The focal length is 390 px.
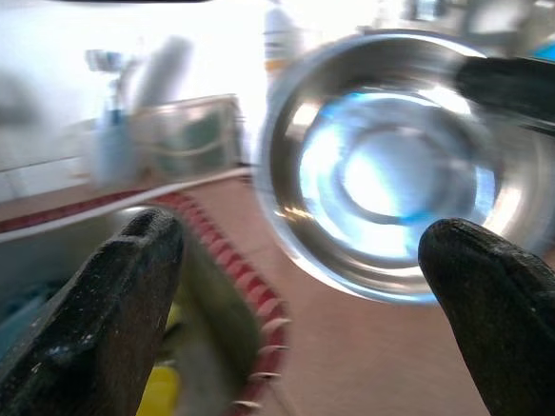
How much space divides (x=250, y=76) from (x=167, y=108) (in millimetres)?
112

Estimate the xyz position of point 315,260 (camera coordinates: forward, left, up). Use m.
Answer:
(0.184, -0.018, -0.025)

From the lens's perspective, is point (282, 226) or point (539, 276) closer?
point (539, 276)

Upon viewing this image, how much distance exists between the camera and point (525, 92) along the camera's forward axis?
177 millimetres

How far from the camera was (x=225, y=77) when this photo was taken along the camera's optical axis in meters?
0.48

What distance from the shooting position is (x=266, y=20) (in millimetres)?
439

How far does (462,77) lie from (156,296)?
182 millimetres

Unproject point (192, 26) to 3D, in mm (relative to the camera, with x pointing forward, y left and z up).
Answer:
(497, 111, 239)

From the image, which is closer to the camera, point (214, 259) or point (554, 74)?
point (554, 74)

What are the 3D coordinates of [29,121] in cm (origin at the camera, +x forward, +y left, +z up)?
(44.9, 29.3, 10.3)

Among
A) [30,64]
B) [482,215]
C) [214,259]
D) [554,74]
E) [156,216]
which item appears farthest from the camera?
[30,64]

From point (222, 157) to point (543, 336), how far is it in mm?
424

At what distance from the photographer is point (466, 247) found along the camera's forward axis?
0.08 metres

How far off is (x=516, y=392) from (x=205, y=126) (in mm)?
409

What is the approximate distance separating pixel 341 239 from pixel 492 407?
0.13 m

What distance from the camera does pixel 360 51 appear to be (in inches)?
7.74

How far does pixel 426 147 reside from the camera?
0.21 m

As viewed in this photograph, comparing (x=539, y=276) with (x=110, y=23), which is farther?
(x=110, y=23)

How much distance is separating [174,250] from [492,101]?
0.550 ft

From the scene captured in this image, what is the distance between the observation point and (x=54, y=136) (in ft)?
1.53

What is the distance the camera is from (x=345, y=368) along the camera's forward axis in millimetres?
216

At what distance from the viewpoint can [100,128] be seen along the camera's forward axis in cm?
43.0

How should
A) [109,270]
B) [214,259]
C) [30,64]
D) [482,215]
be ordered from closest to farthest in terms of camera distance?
[109,270] → [482,215] → [214,259] → [30,64]
